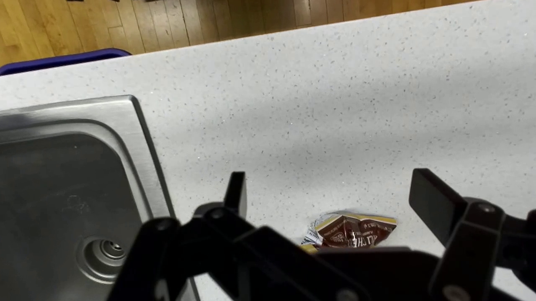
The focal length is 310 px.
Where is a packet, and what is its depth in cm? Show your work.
Pixel: (343, 229)
Endpoints: (306, 233), (396, 226)
Size in the image = √((396 - 306)² + (233 - 226)²) = 90 px
Real size ≈ 11.6 cm
Depth = focal length × real size / size in the image = 310 × 11.6 / 90 = 40.0 cm
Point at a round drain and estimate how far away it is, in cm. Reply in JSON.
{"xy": [101, 254], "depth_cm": 63.8}
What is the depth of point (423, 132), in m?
0.369
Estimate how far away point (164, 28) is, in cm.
117.7
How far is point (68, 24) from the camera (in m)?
1.173
